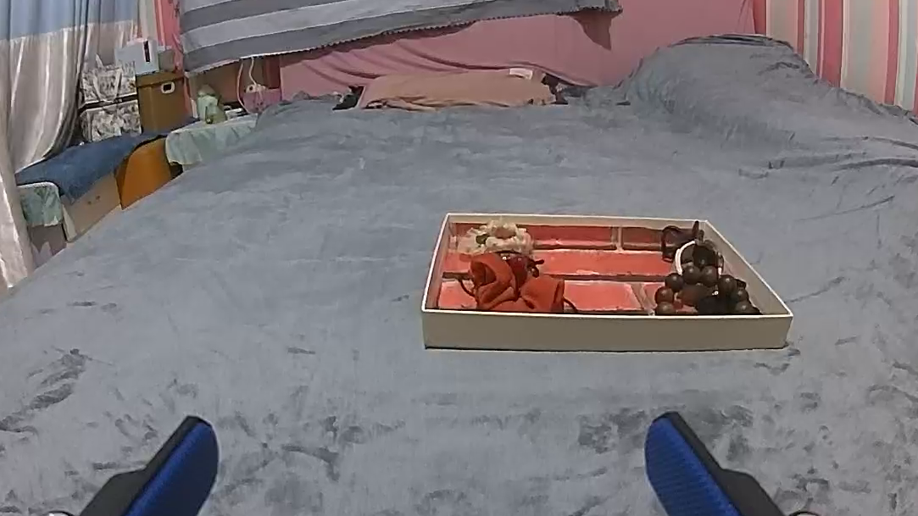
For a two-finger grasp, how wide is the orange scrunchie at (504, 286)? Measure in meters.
My estimate is 0.083 m.
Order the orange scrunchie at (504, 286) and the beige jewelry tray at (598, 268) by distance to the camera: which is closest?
The nearer one is the orange scrunchie.
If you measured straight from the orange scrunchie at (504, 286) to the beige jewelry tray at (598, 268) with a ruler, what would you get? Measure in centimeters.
About 16.3 cm apart.
